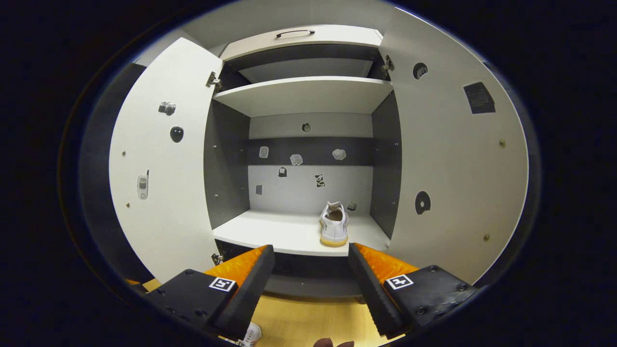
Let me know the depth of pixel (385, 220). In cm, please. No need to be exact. 37 centimetres
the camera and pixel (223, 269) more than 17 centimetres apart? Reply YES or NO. NO
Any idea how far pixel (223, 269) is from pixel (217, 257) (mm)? 362 millimetres
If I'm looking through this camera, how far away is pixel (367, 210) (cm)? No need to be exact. 56 centimetres
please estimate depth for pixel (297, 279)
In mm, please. 387 millimetres
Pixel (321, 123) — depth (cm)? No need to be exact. 55 centimetres
